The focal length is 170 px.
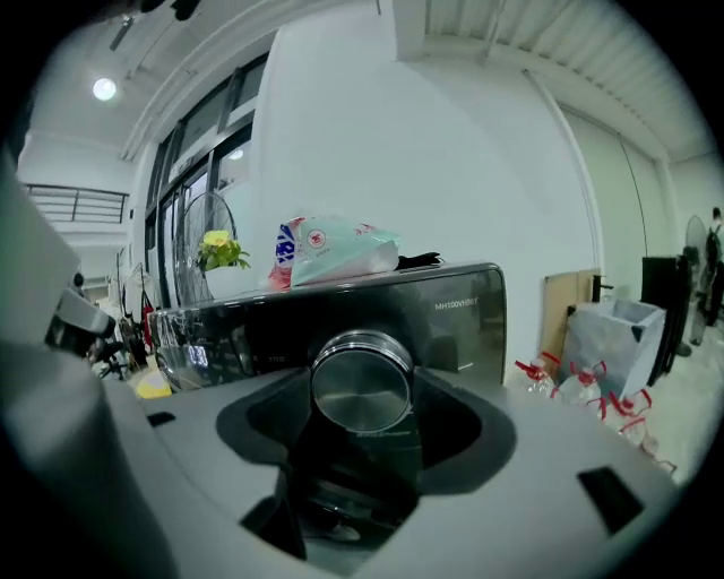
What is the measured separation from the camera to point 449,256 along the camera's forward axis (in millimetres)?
796

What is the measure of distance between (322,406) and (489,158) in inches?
48.82

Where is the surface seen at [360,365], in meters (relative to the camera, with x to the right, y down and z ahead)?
(-0.001, 0.045, 0.095)

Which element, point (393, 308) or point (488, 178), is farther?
point (488, 178)

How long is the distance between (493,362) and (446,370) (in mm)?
37

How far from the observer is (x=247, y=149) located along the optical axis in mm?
1285

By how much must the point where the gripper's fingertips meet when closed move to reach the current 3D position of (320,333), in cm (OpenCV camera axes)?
(-2.0, -2.3, 0.5)

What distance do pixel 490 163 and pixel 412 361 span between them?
116.4cm

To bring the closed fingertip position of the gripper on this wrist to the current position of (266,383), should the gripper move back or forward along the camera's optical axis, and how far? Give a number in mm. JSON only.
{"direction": "back", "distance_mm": 47}

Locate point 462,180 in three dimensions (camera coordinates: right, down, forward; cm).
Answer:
(52.8, -56.5, 73.4)

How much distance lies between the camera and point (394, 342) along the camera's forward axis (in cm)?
10.1

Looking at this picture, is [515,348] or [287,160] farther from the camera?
[287,160]

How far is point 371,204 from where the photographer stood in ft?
2.76

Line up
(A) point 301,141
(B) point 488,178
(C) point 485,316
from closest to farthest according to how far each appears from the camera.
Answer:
(C) point 485,316, (B) point 488,178, (A) point 301,141

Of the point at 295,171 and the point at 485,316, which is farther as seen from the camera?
the point at 295,171

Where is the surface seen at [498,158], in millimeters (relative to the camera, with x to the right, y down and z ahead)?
(777, -734, 674)

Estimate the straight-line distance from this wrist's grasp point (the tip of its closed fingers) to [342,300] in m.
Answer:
0.05

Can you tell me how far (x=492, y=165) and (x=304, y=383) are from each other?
1.21 meters

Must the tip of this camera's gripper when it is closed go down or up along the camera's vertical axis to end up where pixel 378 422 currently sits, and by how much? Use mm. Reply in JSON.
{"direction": "down", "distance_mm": 42}

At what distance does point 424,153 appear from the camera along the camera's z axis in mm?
749

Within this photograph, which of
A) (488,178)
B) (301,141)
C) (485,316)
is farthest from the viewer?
(301,141)

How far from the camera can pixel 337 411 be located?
101 mm

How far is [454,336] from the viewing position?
102 millimetres

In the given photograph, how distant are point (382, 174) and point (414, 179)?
6.61 inches

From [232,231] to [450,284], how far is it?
58.66 inches

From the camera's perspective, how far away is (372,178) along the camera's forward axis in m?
0.82

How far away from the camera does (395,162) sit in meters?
0.79
